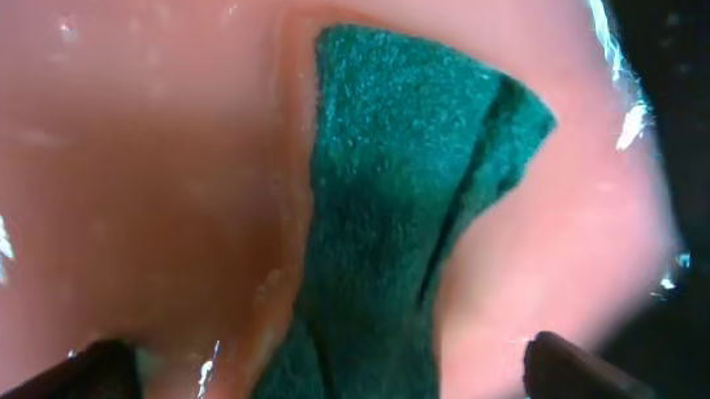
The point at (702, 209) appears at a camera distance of 11.7 cm.
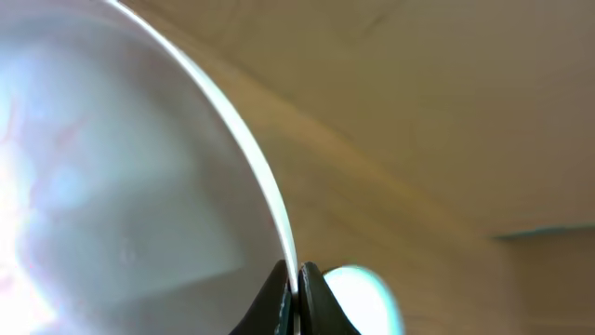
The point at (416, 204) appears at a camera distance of 61.2 cm.
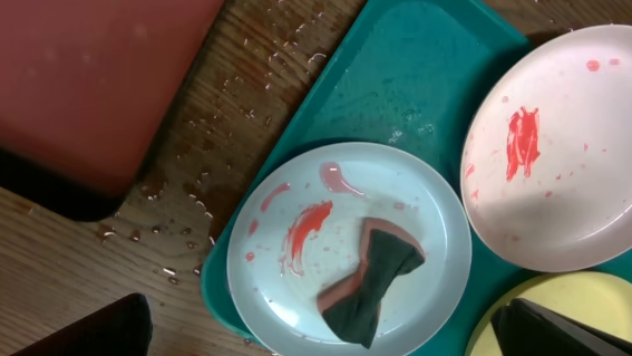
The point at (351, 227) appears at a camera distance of 28.3 cm.
